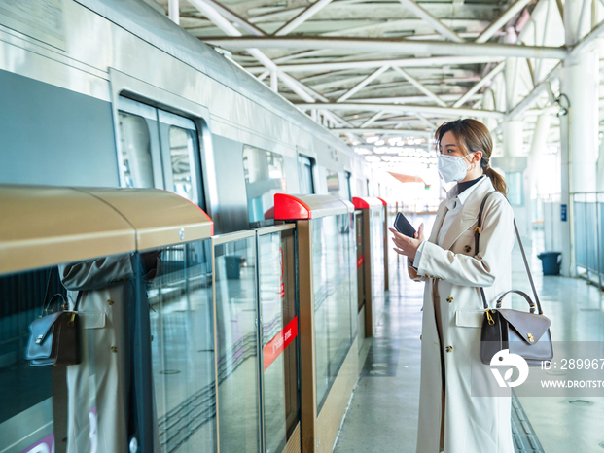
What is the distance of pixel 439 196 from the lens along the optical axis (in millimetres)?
52677

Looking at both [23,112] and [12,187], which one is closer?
[12,187]

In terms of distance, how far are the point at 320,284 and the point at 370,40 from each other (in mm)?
9060

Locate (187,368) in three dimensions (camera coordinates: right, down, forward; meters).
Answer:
(-0.40, 0.50, 1.90)

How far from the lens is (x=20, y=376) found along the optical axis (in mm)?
1500

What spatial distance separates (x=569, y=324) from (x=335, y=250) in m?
4.65

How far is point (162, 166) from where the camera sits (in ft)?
12.4

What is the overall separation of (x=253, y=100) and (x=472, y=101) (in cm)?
2931

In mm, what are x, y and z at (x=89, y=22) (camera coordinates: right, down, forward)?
(-1085, -1044, 2811)

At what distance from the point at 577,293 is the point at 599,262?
1.04m

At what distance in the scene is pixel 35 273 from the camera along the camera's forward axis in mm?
1723

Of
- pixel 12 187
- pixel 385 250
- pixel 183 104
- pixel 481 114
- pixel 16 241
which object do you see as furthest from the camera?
pixel 481 114

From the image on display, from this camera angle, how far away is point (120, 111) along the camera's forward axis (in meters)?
3.20

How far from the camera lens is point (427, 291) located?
2.85 m

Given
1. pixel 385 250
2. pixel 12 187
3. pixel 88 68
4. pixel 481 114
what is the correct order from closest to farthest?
1. pixel 12 187
2. pixel 88 68
3. pixel 385 250
4. pixel 481 114

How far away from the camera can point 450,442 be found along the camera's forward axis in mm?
2608

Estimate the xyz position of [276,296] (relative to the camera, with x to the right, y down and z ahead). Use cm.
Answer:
(-14, 40, 309)

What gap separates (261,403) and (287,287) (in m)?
0.74

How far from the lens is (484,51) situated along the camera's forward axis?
40.2 feet

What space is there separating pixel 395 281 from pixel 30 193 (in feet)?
38.9

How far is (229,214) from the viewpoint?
470 centimetres

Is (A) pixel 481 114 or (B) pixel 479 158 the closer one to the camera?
(B) pixel 479 158

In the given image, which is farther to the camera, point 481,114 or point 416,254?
point 481,114
